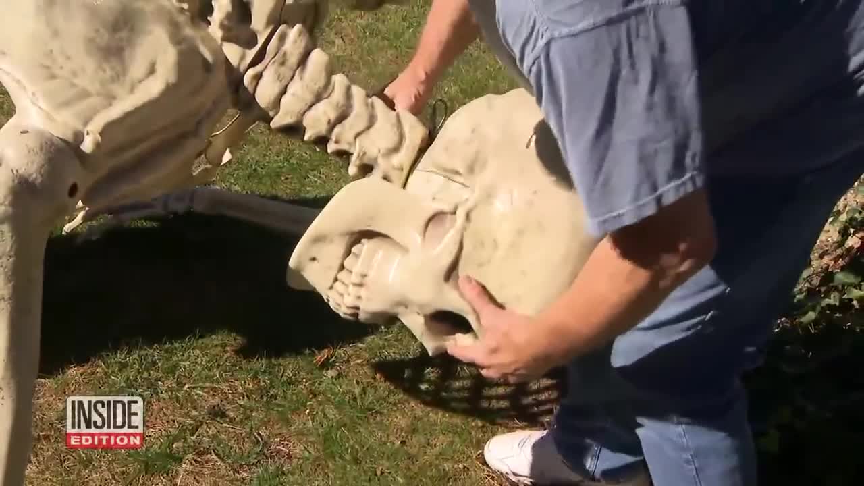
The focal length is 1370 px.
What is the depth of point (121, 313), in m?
2.44
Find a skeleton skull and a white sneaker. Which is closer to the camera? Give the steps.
Skeleton skull: at (453, 227), depth ≈ 165.2 cm
White sneaker: at (536, 460), depth ≈ 212.4 cm
Compare the depths: 165.2 < 212.4
Closer to the camera: skeleton skull
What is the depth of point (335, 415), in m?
2.28
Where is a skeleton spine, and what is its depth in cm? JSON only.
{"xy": [333, 108], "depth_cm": 175.8}
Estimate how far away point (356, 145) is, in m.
1.77
